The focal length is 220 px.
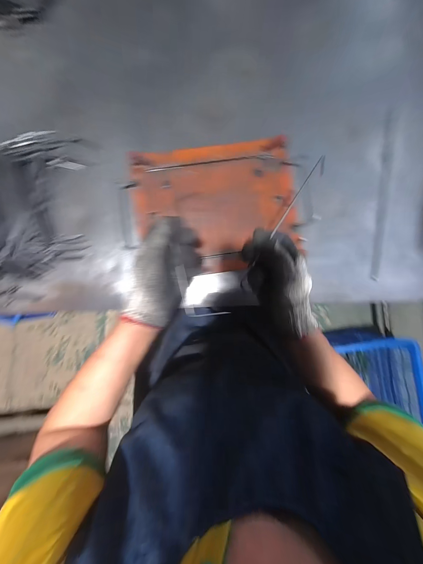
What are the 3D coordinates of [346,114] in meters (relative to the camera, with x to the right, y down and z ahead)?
(0.283, -0.348, 0.450)

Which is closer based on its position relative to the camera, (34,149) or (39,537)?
(39,537)

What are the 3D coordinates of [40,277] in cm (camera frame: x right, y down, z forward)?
(-32.1, -0.8, 40.6)

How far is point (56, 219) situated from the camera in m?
0.409

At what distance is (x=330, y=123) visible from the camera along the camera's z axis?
449mm

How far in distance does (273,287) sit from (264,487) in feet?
0.644

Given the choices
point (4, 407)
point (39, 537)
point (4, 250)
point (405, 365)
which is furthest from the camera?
point (4, 407)

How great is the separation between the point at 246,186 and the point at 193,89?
22.9cm

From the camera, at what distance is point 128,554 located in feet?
0.503

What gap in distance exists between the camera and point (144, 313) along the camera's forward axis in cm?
26.6

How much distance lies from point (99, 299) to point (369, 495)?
17.47 inches

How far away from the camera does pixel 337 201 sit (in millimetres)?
442

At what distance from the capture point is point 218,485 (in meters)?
0.182

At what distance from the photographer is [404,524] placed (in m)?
0.143

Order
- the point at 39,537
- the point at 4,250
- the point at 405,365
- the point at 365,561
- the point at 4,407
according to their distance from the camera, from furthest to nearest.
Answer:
the point at 4,407
the point at 405,365
the point at 4,250
the point at 39,537
the point at 365,561

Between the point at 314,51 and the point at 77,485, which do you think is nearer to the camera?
the point at 77,485

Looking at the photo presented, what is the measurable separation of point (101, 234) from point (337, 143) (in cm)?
51.3

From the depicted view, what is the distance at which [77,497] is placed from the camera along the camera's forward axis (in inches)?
7.86

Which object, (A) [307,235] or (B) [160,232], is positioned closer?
(B) [160,232]

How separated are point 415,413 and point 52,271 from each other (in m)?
1.356

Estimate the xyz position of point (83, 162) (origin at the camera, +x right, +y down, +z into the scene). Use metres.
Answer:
(-0.252, -0.236, 0.425)

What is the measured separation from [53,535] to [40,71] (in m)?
0.726

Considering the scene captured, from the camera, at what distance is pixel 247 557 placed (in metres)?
0.148
